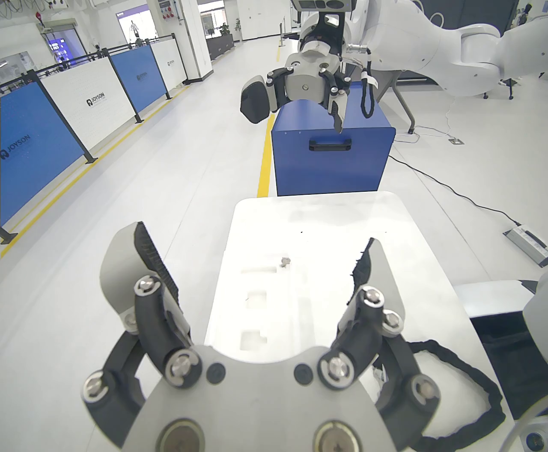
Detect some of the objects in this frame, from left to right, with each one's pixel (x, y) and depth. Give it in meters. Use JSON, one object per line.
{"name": "white partition panel", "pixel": [90, 96], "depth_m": 2.755}
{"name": "small metal part", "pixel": [94, 389], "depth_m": 0.059}
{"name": "blue partition panel", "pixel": [137, 69], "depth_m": 3.596}
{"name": "small metal part", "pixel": [147, 285], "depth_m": 0.080}
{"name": "white partition panel", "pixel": [167, 55], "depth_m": 4.423}
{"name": "small metal part", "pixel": [180, 364], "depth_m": 0.058}
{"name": "small metal part", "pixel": [181, 435], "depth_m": 0.048}
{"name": "small metal part", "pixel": [216, 372], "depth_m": 0.059}
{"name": "small metal part", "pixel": [303, 374], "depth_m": 0.059}
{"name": "blue cabinet", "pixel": [310, 157], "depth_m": 0.756}
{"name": "small metal part", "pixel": [332, 436], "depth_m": 0.047}
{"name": "small metal part", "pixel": [338, 373], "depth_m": 0.057}
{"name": "small metal part", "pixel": [393, 324], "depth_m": 0.075}
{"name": "small metal part", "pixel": [423, 388], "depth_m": 0.060}

